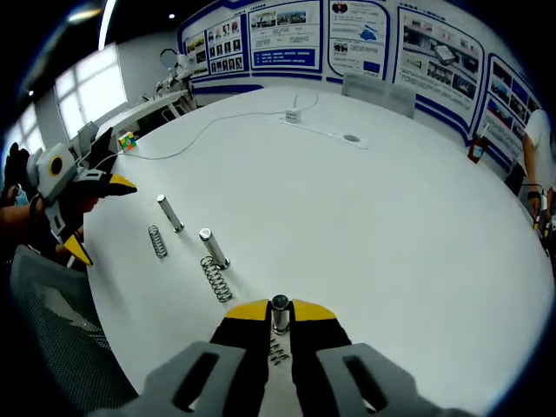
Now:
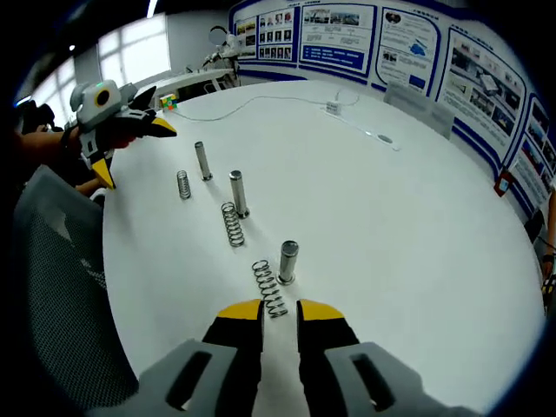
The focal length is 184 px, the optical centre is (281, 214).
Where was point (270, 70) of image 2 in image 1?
[224, 84]
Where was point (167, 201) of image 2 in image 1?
[146, 262]
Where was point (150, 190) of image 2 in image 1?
[127, 251]
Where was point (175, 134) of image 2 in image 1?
[135, 189]
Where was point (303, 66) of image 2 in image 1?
[256, 73]
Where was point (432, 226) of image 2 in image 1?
[417, 224]
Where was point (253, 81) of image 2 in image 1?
[209, 99]
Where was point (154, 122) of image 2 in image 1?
[111, 181]
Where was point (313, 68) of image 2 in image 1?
[266, 73]
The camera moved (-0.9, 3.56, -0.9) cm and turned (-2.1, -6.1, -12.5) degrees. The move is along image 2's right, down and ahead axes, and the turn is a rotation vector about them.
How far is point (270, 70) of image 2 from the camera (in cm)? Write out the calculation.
Match in image 1: (224, 84)
Lens distortion: too large to triangulate
Estimated depth ~ 266.2 cm
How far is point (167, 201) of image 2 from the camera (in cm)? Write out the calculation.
Match in image 1: (146, 262)
Lens distortion: too large to triangulate
Estimated depth ~ 21.5 cm
